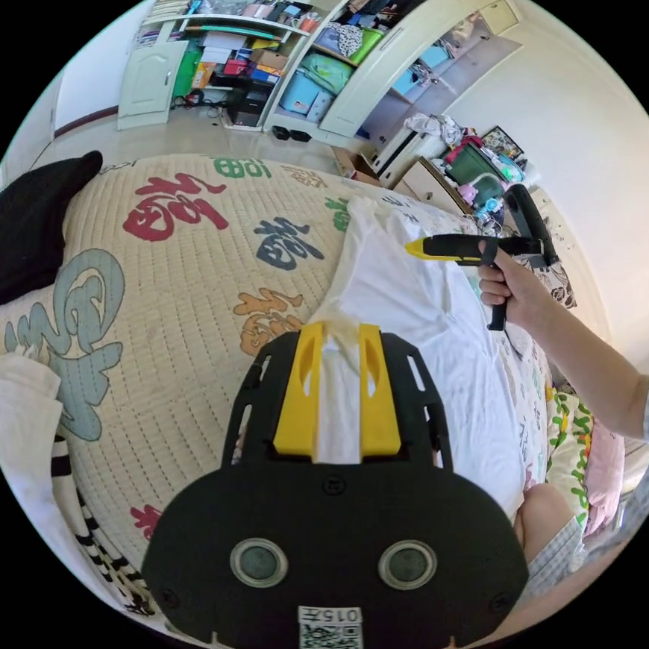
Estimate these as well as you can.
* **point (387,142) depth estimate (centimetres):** 179
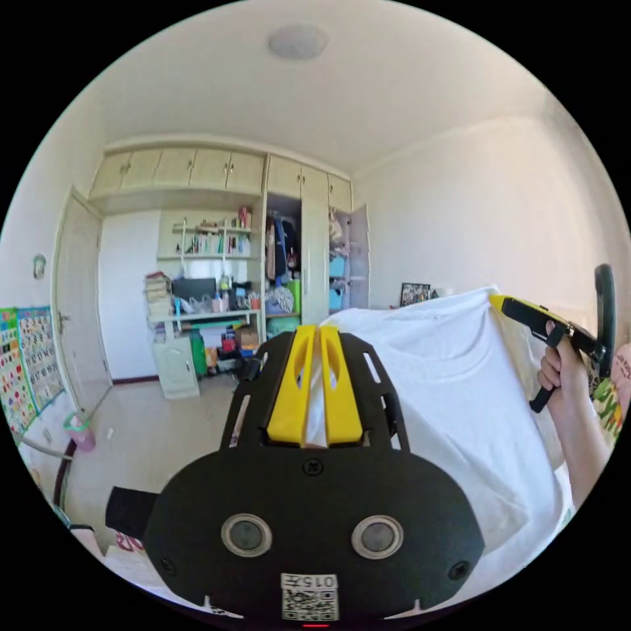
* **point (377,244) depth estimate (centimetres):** 236
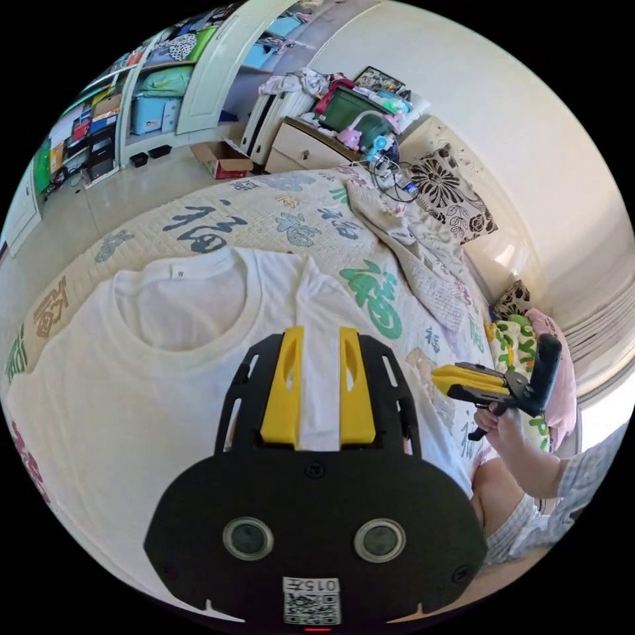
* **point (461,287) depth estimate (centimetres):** 78
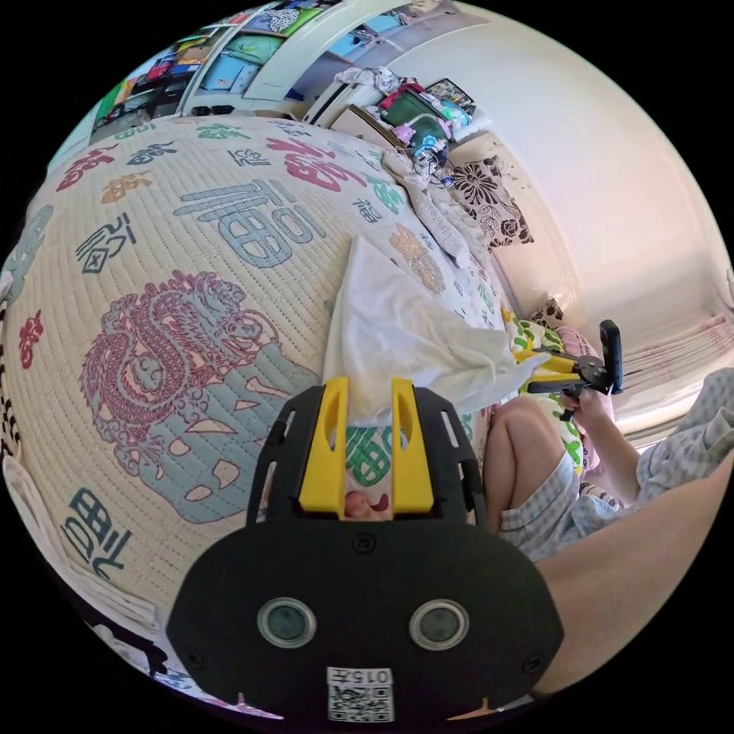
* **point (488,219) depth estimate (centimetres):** 109
